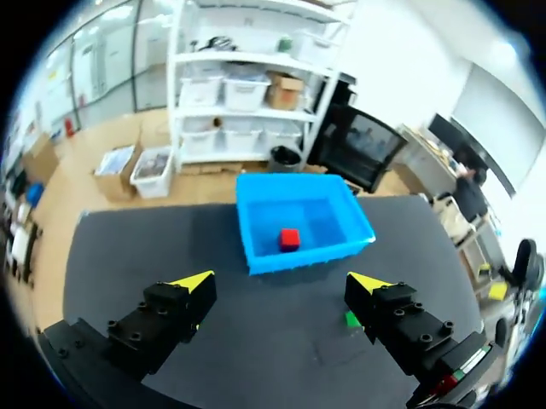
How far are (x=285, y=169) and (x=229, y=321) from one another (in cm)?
120.1

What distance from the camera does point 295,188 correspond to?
0.373 metres

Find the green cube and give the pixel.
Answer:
[351, 319]

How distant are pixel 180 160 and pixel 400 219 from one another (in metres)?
1.507

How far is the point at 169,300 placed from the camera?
0.204 ft

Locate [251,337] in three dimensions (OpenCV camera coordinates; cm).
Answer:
(-4.3, 18.7, 20.9)

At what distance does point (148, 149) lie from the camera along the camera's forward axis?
114.9 cm

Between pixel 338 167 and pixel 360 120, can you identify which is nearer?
pixel 360 120

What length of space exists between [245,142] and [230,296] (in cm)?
128.4

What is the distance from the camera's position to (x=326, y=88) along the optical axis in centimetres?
108.6

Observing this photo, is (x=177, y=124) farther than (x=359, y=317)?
Yes

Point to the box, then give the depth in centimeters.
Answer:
(299, 256), 24.1 centimeters

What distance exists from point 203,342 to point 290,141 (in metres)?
1.456

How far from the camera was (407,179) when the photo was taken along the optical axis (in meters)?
2.351

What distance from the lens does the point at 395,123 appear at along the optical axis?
1991mm

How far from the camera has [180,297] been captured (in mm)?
66

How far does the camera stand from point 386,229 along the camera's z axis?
418mm

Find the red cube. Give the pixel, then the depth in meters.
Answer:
(290, 239), 0.301 meters

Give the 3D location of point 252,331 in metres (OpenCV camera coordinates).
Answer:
(-0.042, 0.178, 0.216)

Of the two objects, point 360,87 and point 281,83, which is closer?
point 281,83
